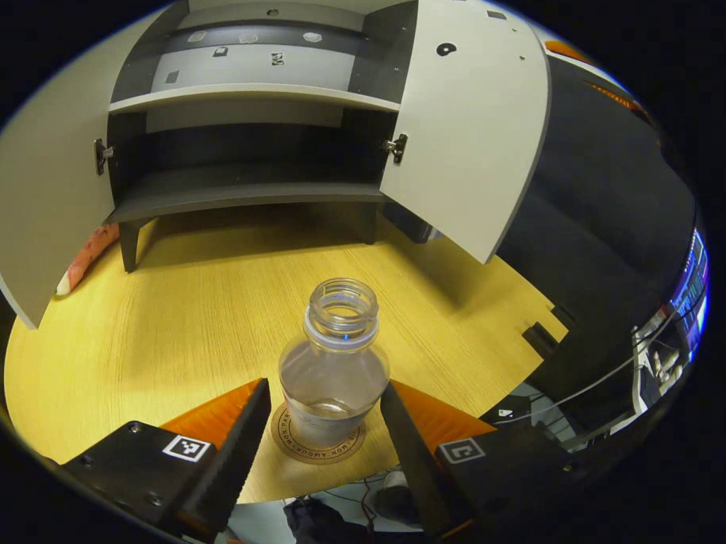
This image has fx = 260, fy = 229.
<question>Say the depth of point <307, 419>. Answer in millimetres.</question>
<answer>The camera is 119mm from point <307, 419>.</answer>
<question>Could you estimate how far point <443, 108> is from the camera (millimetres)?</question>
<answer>I'd estimate 261mm.</answer>
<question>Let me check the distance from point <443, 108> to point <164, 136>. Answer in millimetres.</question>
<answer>529mm</answer>
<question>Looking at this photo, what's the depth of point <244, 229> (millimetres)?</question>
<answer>The depth is 426mm.</answer>
